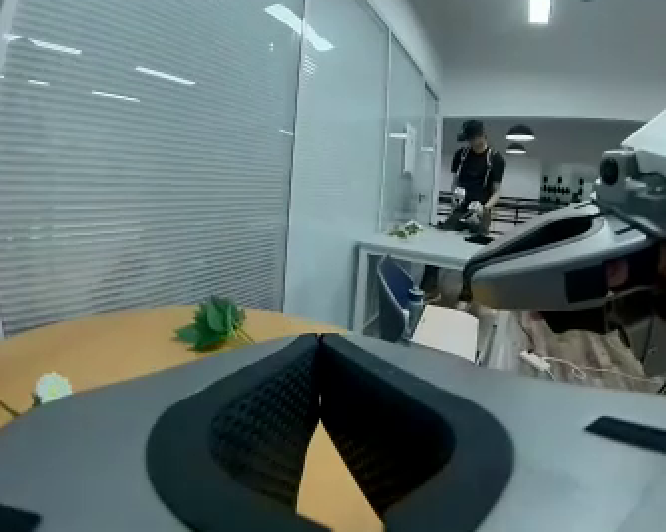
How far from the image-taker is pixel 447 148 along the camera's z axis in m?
4.46

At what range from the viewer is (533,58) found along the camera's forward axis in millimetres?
3078

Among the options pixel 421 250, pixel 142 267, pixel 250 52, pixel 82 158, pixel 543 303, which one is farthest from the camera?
pixel 421 250

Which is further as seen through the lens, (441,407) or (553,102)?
(553,102)

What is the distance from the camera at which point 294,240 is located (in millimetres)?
1503

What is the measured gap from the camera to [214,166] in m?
1.00

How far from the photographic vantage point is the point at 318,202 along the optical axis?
1.62 meters

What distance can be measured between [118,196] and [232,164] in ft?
1.48

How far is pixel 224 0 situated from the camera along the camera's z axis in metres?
0.80

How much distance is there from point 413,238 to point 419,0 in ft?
9.04

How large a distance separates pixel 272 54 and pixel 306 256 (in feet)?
3.37

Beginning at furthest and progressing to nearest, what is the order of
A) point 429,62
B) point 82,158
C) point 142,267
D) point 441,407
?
point 429,62 > point 142,267 > point 82,158 > point 441,407

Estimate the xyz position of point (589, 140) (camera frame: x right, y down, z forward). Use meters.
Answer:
(4.428, -1.880, 3.977)

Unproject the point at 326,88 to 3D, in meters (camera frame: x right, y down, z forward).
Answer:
(-0.031, -0.972, 1.463)

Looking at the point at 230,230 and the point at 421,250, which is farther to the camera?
the point at 421,250

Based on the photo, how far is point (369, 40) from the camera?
5.827 feet

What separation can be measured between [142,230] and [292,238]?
0.77 meters

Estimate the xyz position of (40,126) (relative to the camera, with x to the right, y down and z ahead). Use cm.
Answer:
(-72.5, -30.2, 49.8)

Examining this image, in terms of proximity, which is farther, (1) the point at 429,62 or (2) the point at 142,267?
(1) the point at 429,62

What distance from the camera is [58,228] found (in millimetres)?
614

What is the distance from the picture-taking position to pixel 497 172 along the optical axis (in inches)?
100.94

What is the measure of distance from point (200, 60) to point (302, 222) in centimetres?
91.0

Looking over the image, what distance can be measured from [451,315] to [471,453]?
4.772 feet
